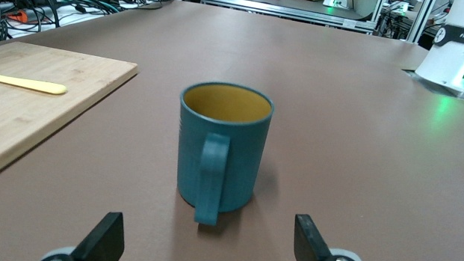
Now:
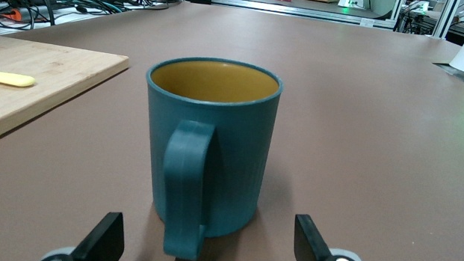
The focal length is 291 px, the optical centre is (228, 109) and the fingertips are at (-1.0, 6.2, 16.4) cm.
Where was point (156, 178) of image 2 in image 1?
[184, 171]
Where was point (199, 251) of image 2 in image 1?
[216, 220]
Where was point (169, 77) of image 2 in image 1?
[195, 99]
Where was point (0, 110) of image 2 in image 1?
[46, 115]
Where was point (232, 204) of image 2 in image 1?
[236, 190]
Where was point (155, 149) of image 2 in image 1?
[185, 152]
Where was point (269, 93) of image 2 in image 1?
[265, 114]
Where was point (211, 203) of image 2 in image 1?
[223, 189]
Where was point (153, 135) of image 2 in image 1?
[183, 142]
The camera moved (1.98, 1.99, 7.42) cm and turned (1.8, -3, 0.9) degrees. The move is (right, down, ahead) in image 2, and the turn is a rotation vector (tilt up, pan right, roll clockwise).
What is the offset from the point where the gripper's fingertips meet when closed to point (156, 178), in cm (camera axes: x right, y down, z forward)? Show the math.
In image 1: (184, 171)
Lens distortion: small
Without the rotation = (184, 171) rotated by (-1.8, 3, -0.9) degrees = (200, 181)
Shift in x = 200 - 156 = 44 px
Pixels from centre = 200 - 228 = -28 px
Depth = (focal length * move right - pixels from centre * move ahead) / shift = (291 * 1.98 - (-28) * 7.42) / 44 = (576.18 - (-207.76)) / 44 = 783.94 / 44 = 17.8 cm
Right of the camera = (x - centre x) * depth / focal length = (156 - 228) * 17.8 / 291 = -4.4 cm
Down from the camera = (y - centre y) * depth / focal length = (178 - 109) * 17.8 / 291 = 4.2 cm
From the fingertips = (right, down, depth) - fingertips = (-4.4, 4.2, 17.8) - (-1.0, 6.2, 16.4) = (-3.4, -2.0, 1.4) cm
Between the fingers? no
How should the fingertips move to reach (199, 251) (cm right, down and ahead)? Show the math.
In image 1: (216, 220)
Lens distortion: small
Without the rotation = (216, 220) rotated by (-1.8, 3, -0.9) degrees = (233, 231)
Shift in x = 233 - 199 = 34 px
Pixels from centre = 233 - 228 = 5 px
Depth = (focal length * move right - pixels from centre * move ahead) / shift = (291 * 1.98 - 5 * 7.42) / 34 = (576.18 - 37.1) / 34 = 539.08 / 34 = 15.9 cm
Right of the camera = (x - centre x) * depth / focal length = (199 - 228) * 15.9 / 291 = -1.6 cm
Down from the camera = (y - centre y) * depth / focal length = (251 - 109) * 15.9 / 291 = 7.8 cm
From the fingertips = (right, down, depth) - fingertips = (-1.6, 7.8, 15.9) - (-1.0, 6.2, 16.4) = (-0.6, 1.6, -0.5) cm
Between the fingers? maybe
